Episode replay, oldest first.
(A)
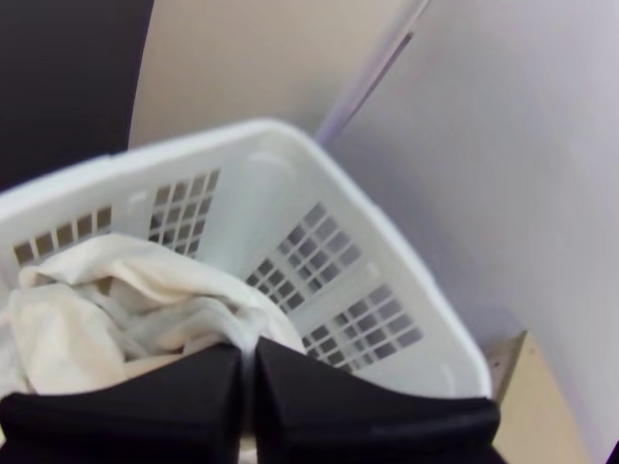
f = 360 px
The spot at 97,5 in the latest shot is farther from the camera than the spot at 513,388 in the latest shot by 8.3 in.
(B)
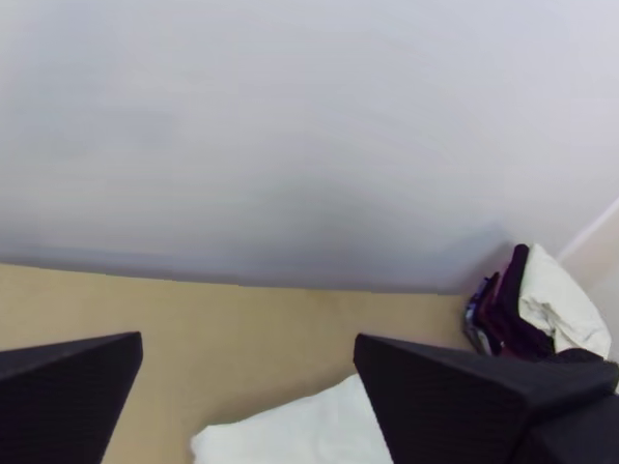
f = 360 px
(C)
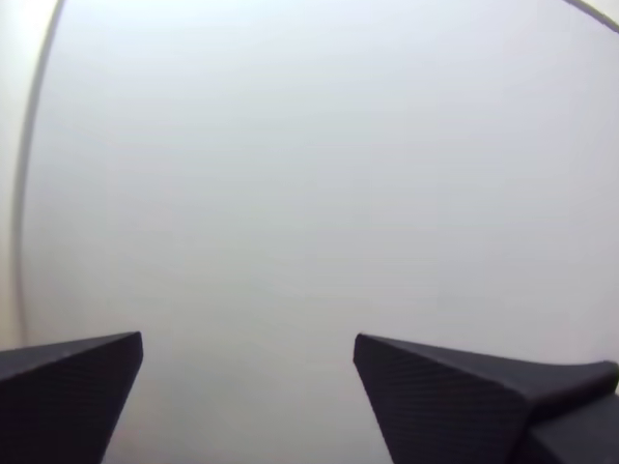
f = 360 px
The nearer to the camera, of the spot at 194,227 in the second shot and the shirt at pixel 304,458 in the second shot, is the shirt at pixel 304,458 in the second shot.
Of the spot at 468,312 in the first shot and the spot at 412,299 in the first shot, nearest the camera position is the spot at 412,299 in the first shot.
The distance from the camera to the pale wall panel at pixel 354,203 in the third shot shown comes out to 23.8 in.
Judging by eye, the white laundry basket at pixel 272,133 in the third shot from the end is 15.5 in from the camera.
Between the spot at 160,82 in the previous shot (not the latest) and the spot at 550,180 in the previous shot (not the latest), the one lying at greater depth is the spot at 550,180 in the previous shot (not the latest).
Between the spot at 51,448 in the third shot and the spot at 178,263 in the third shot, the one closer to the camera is the spot at 51,448 in the third shot.
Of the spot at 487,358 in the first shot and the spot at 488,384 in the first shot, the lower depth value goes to the spot at 488,384 in the first shot.
